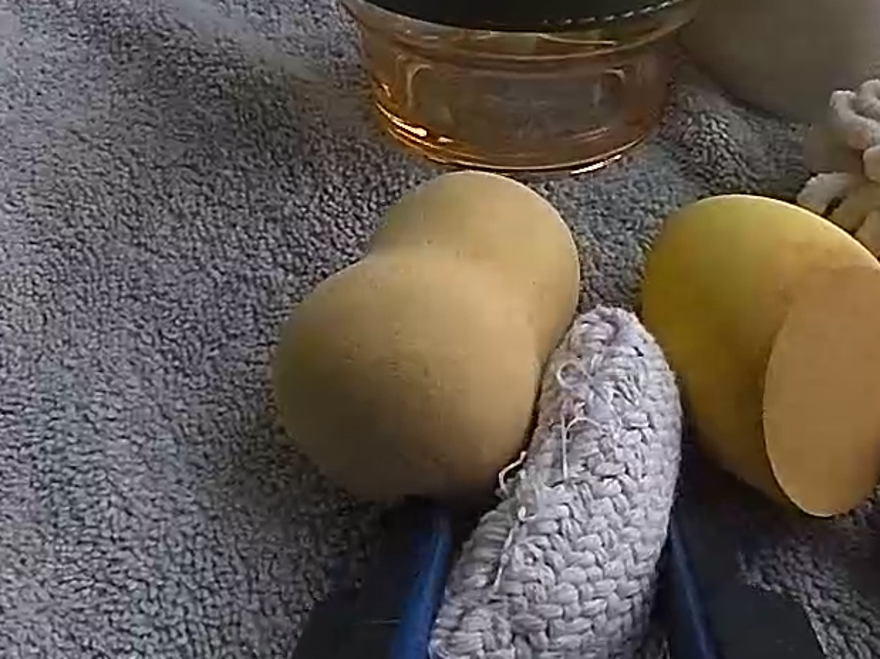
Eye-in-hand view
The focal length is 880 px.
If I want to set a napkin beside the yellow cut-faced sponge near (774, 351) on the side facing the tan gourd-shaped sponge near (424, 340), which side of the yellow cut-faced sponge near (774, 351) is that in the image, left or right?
left
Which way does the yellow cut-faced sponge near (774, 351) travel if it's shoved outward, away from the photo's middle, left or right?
right
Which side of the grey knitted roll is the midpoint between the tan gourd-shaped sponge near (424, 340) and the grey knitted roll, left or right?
left
